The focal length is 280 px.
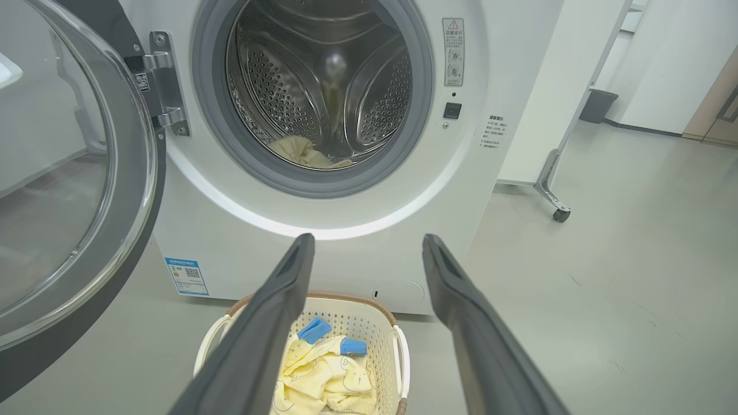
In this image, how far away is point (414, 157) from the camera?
449mm

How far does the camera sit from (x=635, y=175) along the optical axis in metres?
1.602

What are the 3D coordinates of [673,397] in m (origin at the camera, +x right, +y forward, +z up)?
(0.649, 0.546, -0.422)

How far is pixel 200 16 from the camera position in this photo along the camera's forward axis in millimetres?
343

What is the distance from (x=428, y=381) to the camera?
0.543 meters

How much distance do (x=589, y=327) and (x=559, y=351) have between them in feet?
0.470

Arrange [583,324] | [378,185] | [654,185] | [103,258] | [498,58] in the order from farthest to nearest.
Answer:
[654,185]
[583,324]
[378,185]
[498,58]
[103,258]

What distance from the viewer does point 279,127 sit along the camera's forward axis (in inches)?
21.05

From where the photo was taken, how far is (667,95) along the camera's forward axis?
8.297 ft

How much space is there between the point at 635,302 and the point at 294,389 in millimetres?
940

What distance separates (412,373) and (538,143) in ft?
3.274

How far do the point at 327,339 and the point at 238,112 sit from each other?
43.7 centimetres

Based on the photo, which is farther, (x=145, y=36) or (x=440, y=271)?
(x=145, y=36)

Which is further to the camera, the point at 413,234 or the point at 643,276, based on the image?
the point at 643,276

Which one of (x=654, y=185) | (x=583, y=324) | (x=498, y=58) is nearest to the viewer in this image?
(x=498, y=58)

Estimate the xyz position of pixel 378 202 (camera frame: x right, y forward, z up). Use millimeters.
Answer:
(18, 492, -6)

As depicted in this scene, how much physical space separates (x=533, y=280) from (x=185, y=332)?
2.886 ft

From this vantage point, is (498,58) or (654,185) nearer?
(498,58)

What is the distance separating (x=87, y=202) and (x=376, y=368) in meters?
0.483

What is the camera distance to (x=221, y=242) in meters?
0.516

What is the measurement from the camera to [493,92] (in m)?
0.376

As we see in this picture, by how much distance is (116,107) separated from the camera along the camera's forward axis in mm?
294

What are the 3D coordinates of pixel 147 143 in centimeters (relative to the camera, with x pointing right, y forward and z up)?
(-21.8, 27.4, 5.5)
